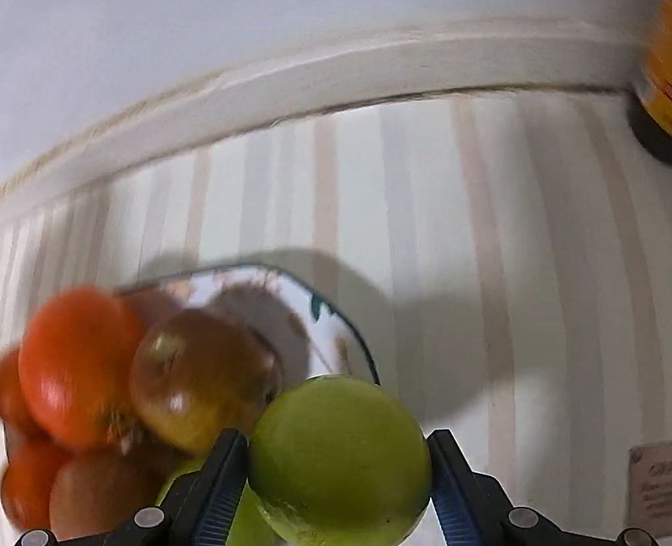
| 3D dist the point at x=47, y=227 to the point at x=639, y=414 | 45 cm. |
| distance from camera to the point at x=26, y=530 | 15 cm. |
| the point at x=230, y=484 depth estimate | 9 cm. |
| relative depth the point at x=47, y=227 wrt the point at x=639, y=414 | 16 cm. |
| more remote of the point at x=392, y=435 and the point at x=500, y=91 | The point at x=500, y=91. |
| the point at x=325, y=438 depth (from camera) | 9 cm. |
